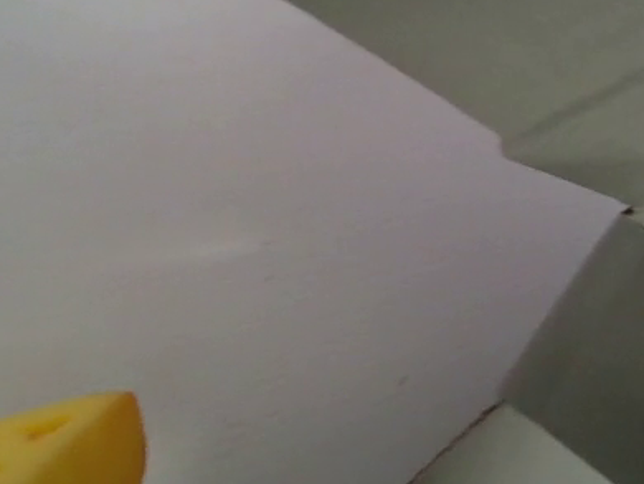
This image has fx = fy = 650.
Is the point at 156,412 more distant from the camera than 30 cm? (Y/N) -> N
